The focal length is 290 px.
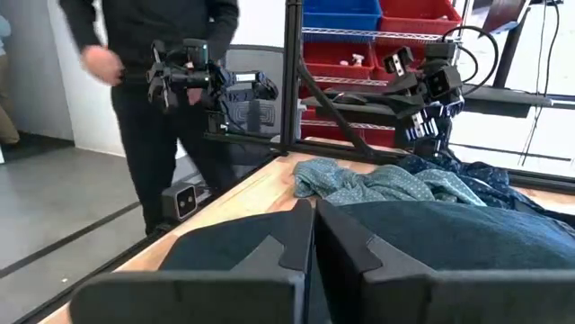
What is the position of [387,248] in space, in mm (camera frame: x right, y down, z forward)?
(23, 20, 68)

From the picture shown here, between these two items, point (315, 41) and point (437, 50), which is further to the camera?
point (315, 41)

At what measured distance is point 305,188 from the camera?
528 mm

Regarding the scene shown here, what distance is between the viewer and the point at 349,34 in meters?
2.359

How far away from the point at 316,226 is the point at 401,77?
1.736ft

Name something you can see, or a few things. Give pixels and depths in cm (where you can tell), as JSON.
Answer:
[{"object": "navy shirt", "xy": [490, 175], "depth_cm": 50.6}, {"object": "person", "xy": [147, 81]}, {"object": "trousers", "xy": [450, 235]}, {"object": "teal shirt", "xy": [377, 184], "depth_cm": 45.2}]

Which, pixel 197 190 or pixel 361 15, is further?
pixel 361 15

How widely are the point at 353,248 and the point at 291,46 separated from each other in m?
0.724

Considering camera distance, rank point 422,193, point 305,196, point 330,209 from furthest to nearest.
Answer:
1. point 305,196
2. point 422,193
3. point 330,209

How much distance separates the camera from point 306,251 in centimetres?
6.7

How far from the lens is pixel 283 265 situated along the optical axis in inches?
2.38

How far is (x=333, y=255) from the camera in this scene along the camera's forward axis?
7.8 cm

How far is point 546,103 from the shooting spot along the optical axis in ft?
2.954

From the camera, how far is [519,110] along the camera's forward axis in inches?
36.36

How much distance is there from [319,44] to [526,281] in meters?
2.615

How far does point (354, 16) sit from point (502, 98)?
5.538 ft

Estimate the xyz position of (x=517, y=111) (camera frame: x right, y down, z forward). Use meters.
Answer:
(0.738, -0.163, 0.926)

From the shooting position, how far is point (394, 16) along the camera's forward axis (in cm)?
230.8
